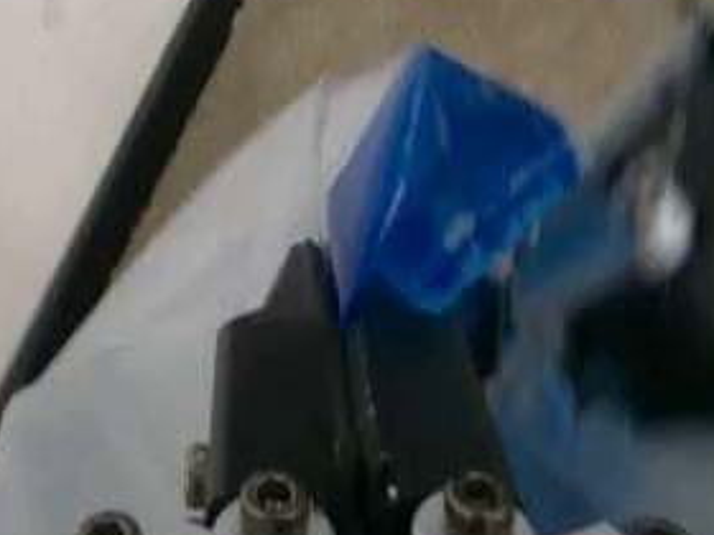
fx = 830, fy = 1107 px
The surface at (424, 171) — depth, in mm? 127mm.
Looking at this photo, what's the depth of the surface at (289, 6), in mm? Depth: 721mm.
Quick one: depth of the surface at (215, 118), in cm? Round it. Somewhere near 67cm.
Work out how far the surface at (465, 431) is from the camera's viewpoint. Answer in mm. Approximately 103mm.
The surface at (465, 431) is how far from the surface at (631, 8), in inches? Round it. It's about 23in.
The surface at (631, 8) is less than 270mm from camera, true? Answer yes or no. No.
